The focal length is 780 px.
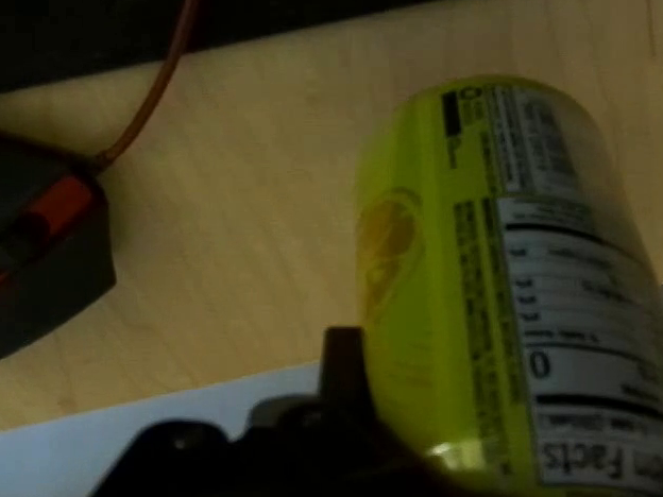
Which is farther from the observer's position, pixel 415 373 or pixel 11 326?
pixel 11 326

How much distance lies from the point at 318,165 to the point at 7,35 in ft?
0.28

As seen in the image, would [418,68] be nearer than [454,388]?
No

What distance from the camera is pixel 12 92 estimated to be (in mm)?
212

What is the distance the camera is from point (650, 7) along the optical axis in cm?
20.4

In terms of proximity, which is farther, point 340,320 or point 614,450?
point 340,320

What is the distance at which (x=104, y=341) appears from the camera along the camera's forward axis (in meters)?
0.27

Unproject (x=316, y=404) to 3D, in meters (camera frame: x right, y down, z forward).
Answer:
(-0.002, 0.025, 0.125)

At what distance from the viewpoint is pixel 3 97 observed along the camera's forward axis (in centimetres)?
21.3

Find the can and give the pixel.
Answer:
(531,270)

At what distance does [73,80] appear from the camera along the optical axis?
0.21m

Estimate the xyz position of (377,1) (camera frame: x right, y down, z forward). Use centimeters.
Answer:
(1.2, -6.2, 19.8)

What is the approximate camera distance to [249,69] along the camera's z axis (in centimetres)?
21.0

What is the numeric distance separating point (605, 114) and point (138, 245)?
146 millimetres

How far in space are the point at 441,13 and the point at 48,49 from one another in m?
0.10

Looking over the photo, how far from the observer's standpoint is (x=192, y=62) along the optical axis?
0.21 m

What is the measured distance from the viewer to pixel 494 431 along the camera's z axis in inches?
4.27

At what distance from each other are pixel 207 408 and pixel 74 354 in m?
0.43
